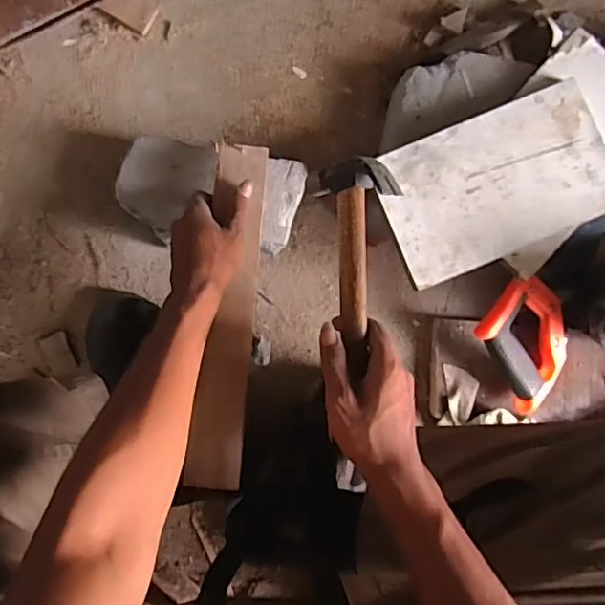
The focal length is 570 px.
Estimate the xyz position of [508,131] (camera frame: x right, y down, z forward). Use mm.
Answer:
(214, -187, 633)

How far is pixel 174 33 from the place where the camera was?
2.153ft

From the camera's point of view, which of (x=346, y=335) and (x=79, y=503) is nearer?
(x=79, y=503)

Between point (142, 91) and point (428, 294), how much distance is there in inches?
17.02

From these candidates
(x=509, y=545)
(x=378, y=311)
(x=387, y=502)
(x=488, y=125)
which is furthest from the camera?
(x=378, y=311)

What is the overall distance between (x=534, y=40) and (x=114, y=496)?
2.261ft

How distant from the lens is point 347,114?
690mm

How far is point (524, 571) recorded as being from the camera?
0.489 m

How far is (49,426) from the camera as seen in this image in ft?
1.569

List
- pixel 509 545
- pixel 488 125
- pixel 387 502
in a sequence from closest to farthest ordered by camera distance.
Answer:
pixel 387 502 < pixel 509 545 < pixel 488 125

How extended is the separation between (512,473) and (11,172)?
62.1cm

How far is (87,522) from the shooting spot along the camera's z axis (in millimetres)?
332

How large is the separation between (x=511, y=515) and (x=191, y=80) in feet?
1.847

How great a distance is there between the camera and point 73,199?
649mm

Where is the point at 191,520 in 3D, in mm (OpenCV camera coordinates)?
(-142, 263, 700)

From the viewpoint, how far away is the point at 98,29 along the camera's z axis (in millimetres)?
636

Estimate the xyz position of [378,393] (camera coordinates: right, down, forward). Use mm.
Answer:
(55, 69, 466)

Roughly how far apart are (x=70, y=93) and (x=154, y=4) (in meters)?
0.150

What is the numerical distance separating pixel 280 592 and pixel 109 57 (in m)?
0.687

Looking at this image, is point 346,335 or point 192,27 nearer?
point 346,335

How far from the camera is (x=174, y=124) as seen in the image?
66.1 centimetres

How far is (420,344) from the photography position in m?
0.729

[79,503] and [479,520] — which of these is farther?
[479,520]
